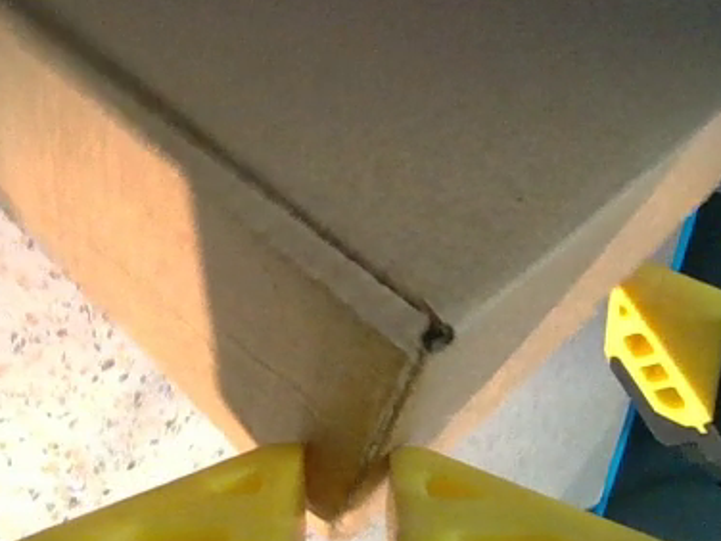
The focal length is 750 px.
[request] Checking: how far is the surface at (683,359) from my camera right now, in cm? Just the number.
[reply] 26.8
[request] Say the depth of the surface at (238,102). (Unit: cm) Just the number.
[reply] 9.6
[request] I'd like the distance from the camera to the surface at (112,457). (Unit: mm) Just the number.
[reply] 235
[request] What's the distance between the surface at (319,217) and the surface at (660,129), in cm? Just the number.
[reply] 6.4
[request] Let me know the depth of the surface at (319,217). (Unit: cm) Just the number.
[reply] 8.4
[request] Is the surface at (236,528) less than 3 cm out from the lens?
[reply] no
